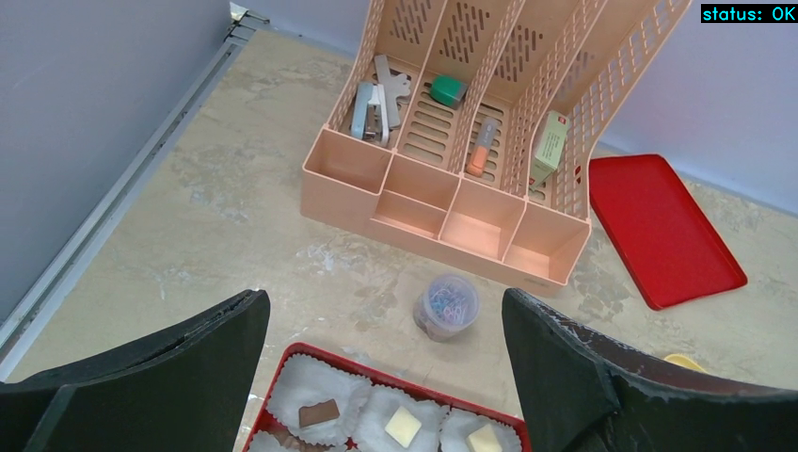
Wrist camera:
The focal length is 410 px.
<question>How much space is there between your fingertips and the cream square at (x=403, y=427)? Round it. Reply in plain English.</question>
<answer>0.28 m, roughly.</answer>
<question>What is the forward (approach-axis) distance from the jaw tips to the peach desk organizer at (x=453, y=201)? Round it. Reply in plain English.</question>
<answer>Looks like 0.25 m.</answer>
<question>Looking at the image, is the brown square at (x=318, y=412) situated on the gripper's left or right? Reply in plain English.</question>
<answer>The answer is left.</answer>
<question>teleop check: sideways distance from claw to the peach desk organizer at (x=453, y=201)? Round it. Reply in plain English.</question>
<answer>0.06 m to the right or so.</answer>
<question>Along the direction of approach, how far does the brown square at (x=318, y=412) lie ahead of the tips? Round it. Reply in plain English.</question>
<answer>0.04 m more.</answer>
